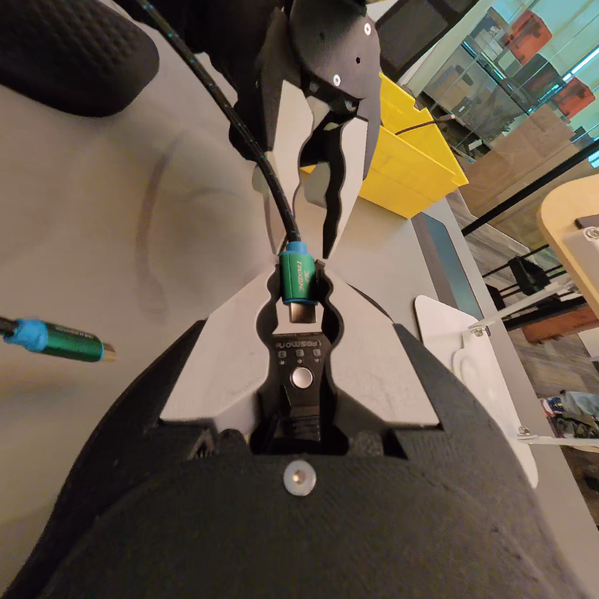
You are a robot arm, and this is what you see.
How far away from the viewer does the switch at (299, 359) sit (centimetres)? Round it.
20
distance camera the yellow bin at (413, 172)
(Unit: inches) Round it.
15
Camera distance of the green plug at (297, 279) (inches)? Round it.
5
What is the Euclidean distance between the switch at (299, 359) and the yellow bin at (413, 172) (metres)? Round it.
0.34
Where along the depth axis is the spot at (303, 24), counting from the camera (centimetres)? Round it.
15
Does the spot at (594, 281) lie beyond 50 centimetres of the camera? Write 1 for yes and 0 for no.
0
